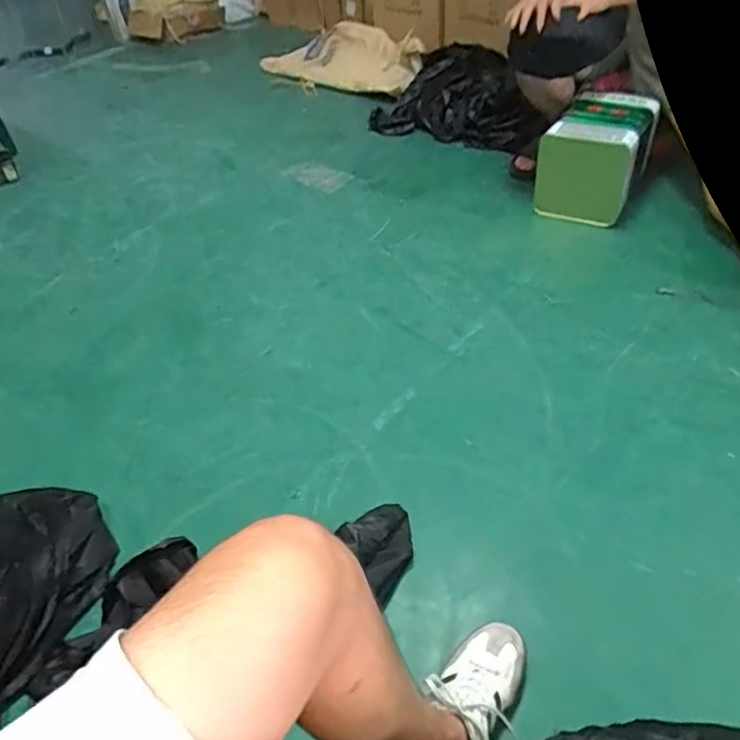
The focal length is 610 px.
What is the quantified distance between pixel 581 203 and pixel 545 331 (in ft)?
1.594

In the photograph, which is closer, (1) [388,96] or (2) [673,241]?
(2) [673,241]

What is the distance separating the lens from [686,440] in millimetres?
1130

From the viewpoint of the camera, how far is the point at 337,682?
517mm

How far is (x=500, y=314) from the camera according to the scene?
1.452 m

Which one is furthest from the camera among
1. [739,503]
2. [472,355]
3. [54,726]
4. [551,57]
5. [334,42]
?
[334,42]

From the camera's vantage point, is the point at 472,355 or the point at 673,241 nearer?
the point at 472,355

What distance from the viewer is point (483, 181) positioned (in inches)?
75.55

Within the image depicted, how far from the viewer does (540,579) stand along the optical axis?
0.961 metres

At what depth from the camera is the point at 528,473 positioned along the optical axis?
109.3cm

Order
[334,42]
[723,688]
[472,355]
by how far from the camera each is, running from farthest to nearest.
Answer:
[334,42] → [472,355] → [723,688]

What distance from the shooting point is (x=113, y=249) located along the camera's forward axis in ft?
5.691

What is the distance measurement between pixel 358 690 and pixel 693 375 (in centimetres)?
100.3

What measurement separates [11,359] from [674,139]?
1856 mm

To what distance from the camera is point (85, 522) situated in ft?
3.352

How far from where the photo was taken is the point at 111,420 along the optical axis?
1.279 meters

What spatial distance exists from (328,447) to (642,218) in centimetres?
110.2

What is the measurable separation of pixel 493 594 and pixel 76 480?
80.4 cm

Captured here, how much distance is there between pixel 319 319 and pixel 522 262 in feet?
1.818

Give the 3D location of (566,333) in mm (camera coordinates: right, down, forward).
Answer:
(443, -83, 1380)

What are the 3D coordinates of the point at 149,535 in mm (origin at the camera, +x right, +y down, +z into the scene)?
(-397, 298, 1099)

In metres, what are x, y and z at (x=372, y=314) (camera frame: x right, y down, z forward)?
(0.007, -0.132, 1.449)
